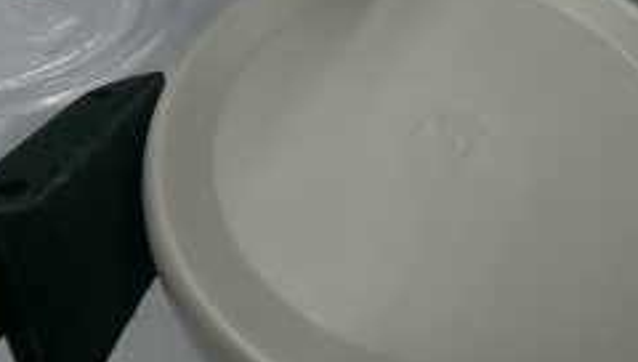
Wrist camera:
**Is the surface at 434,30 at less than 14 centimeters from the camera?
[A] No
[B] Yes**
[B] Yes

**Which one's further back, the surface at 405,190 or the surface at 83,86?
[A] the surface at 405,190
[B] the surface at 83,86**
[B] the surface at 83,86

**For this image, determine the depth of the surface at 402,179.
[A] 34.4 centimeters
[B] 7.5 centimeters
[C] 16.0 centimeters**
[B] 7.5 centimeters

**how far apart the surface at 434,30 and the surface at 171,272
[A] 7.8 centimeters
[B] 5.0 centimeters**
[B] 5.0 centimeters

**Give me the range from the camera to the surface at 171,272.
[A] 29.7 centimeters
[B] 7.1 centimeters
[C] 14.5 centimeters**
[B] 7.1 centimeters

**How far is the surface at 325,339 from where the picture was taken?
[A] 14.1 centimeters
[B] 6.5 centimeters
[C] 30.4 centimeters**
[B] 6.5 centimeters

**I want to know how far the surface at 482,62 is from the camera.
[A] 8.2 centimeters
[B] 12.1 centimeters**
[A] 8.2 centimeters

